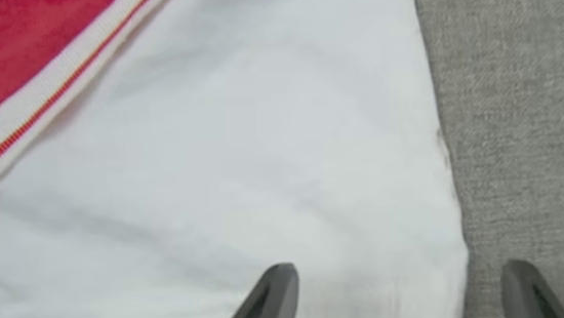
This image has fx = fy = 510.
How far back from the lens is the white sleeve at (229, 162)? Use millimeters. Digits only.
137
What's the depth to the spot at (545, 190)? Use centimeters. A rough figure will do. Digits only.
10
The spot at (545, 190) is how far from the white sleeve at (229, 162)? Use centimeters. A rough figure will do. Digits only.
8
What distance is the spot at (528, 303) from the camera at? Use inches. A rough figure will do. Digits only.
3
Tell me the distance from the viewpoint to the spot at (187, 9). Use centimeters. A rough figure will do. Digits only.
14
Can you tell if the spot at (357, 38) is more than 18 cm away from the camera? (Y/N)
N
